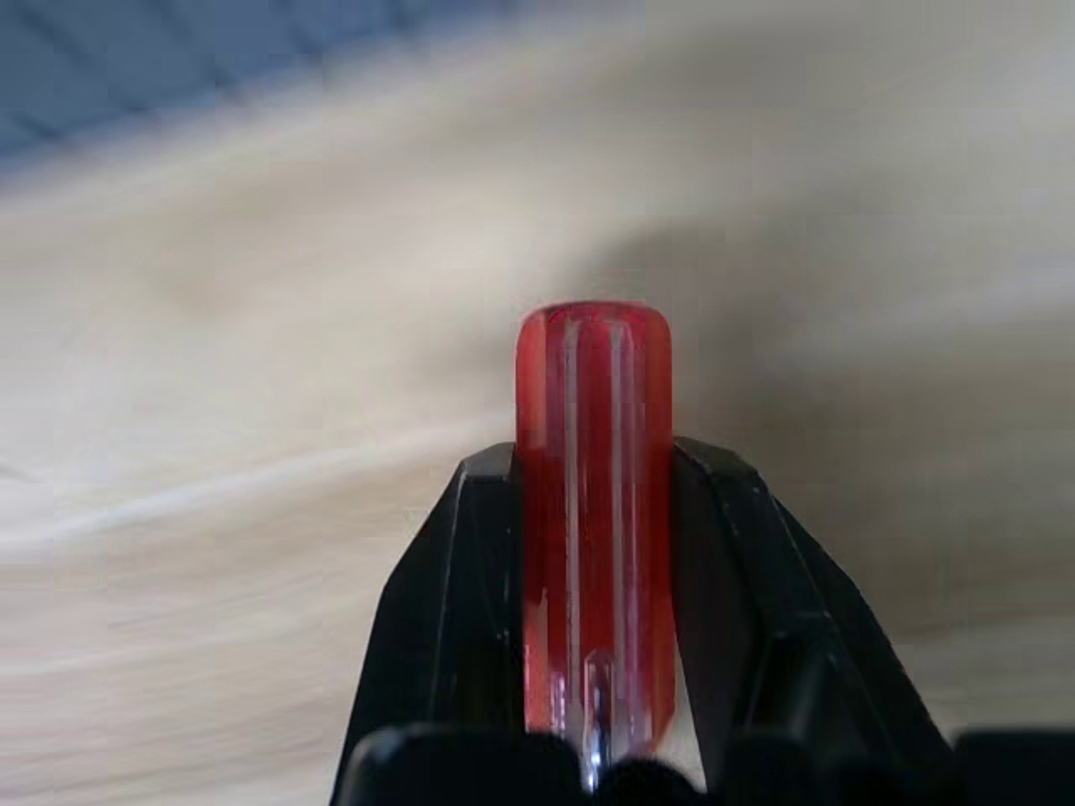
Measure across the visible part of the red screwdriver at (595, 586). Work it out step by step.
True span ≈ 6.6 cm
Endpoints: (593, 301), (597, 768)
Span in the image = √((597 − 593)² + (768 − 301)²) = 467 px
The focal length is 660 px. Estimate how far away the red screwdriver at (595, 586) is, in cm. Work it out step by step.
Distance = focal length × true span / span in the image = 660 × 6.6 / 467 = 9.3 cm
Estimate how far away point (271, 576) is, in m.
0.15
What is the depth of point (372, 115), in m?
0.17
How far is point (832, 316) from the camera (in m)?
0.13
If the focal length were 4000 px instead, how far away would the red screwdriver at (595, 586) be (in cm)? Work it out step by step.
Distance = focal length × true span / span in the image = 4000 × 6.6 / 467 = 56.5 cm
